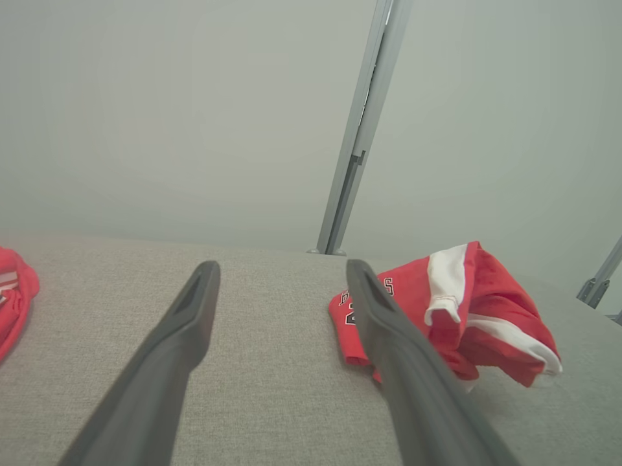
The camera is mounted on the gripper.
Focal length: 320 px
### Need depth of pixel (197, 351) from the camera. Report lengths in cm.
7.9 cm

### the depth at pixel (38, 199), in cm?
56.8 cm

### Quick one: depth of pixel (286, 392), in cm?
24.9 cm

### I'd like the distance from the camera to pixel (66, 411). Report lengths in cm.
19.4 cm

